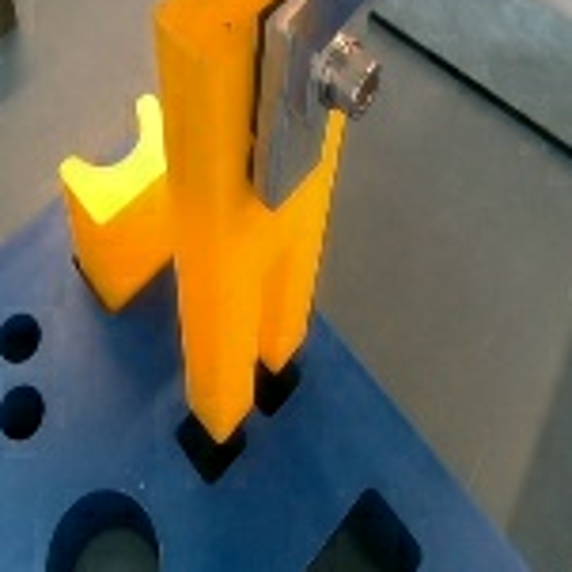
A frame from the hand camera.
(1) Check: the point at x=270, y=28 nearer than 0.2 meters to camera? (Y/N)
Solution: Y
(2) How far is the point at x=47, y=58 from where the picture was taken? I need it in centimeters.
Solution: 37.5 centimeters
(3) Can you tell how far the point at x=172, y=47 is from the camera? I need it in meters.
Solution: 0.118 meters
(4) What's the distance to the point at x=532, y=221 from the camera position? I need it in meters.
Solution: 0.377 meters
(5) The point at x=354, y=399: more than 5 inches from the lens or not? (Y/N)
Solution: Y
